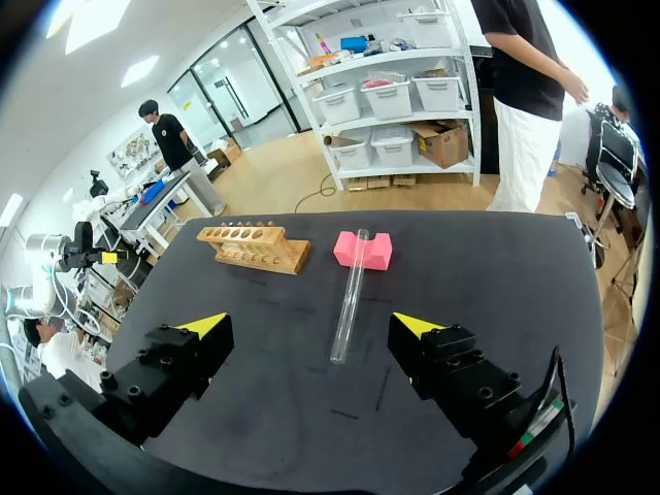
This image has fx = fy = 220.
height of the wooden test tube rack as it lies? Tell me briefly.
It's 8.6 centimeters tall.
